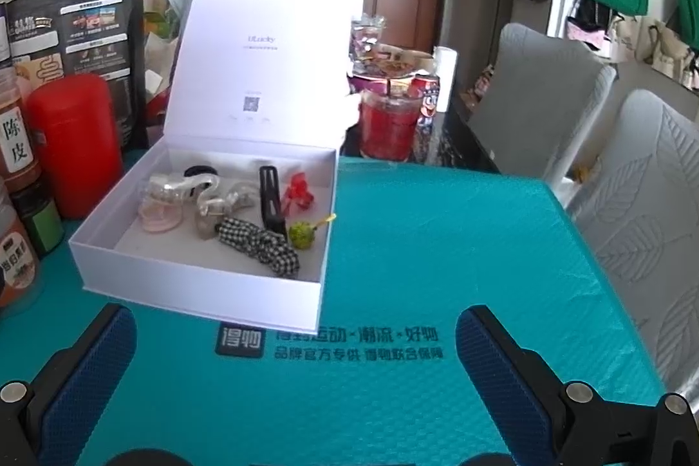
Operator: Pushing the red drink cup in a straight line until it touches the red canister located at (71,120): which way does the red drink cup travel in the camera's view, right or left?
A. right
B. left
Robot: B
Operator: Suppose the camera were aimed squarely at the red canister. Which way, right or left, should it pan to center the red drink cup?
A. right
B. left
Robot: A
